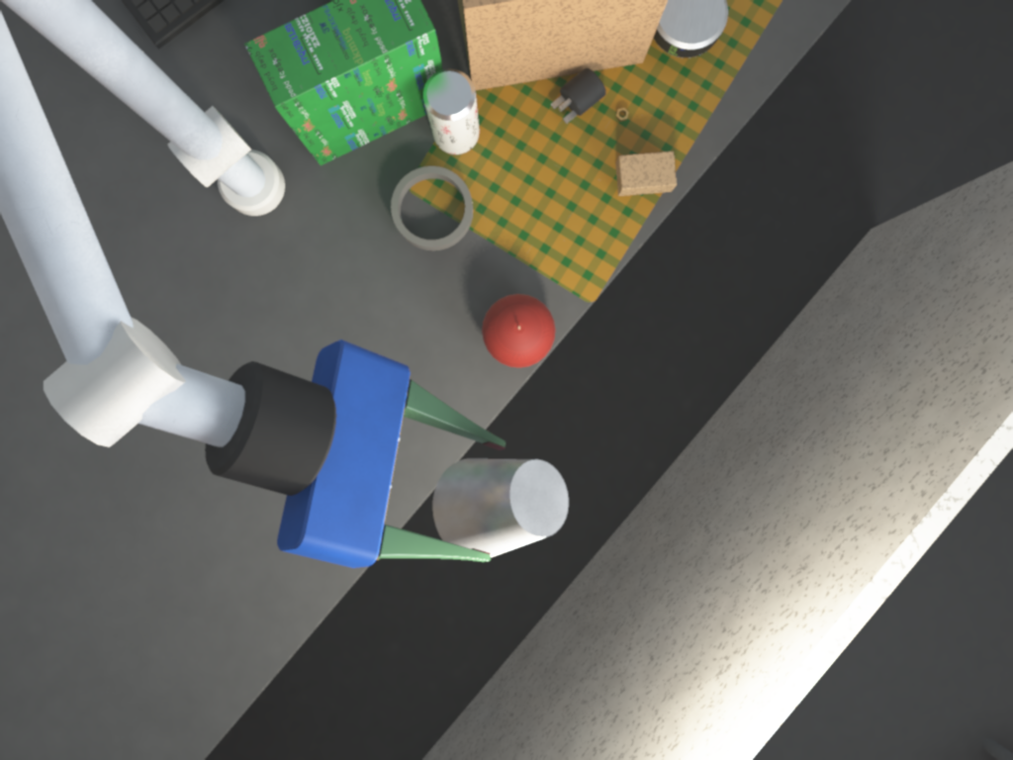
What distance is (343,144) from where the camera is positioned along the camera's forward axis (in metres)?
1.03

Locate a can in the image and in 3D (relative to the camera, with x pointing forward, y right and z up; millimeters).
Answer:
[452,111], at (924, -55, 272)

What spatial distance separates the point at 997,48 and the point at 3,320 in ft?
6.44

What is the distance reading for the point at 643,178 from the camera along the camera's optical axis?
1023 mm

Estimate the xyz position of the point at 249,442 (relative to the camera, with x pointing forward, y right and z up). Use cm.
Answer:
(54.3, -15.3, -3.7)

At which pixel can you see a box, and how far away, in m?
(645, 173), 1.023 m

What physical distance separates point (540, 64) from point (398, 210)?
0.23m

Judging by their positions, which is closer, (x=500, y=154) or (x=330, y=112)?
(x=330, y=112)

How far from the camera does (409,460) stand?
3.443ft

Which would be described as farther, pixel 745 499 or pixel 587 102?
pixel 745 499

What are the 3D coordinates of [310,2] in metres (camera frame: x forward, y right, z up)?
(1.063, -0.228, 0.439)

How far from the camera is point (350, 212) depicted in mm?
1057

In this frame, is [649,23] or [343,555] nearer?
[343,555]

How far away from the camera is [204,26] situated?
3.485ft

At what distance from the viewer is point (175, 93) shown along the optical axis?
2.505 feet

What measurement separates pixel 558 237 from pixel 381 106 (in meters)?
0.24

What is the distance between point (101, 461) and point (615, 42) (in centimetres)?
74.3

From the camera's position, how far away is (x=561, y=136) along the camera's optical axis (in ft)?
3.47

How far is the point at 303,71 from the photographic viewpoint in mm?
849
